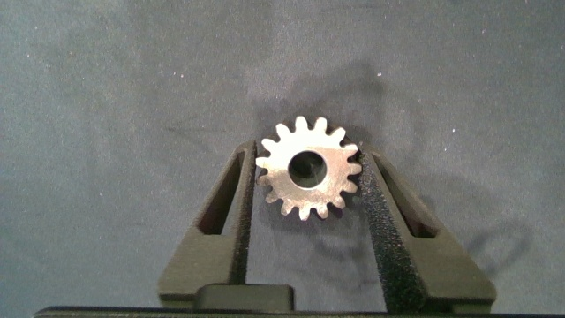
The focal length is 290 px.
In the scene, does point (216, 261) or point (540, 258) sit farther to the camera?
point (540, 258)

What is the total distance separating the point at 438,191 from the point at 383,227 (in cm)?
6.2

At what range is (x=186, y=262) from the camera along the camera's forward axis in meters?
0.07

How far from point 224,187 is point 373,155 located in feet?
0.20

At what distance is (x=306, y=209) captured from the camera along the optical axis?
12.0cm

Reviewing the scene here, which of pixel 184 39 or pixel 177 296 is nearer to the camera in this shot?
pixel 177 296

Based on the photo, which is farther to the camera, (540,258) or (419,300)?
(540,258)

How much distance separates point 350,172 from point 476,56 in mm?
76

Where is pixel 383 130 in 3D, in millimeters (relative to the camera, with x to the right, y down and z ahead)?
(47, -13, 132)

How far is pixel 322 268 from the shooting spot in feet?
0.48

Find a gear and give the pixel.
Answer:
(308,168)

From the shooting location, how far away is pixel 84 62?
132 mm

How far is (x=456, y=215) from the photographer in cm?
13.9

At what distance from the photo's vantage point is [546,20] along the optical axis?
0.394 feet

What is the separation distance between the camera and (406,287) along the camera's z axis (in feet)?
0.24

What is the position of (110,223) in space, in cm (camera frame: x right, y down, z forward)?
(-8.9, 3.3, 14.7)

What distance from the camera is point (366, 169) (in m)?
0.11

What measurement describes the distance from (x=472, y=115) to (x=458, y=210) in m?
0.05
